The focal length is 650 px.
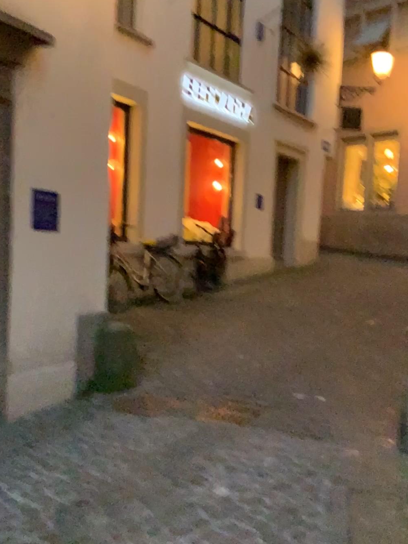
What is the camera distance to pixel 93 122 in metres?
4.95

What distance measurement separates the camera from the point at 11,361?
4.46 meters

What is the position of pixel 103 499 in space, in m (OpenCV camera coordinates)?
(-0.49, 1.09, 3.10)

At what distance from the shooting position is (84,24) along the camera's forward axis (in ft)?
16.4

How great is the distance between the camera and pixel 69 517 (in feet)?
9.51

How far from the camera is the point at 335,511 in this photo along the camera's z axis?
296 cm

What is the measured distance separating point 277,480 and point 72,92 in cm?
312

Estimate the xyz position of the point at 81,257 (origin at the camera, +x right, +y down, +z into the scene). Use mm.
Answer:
(-933, -110, 5017)

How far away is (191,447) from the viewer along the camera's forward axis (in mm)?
3775

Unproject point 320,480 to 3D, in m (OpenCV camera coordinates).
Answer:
(0.60, 1.08, 3.30)

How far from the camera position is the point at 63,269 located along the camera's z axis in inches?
190

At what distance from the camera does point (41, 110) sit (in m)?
4.60

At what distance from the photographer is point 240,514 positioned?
294 cm

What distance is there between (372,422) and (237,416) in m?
0.99
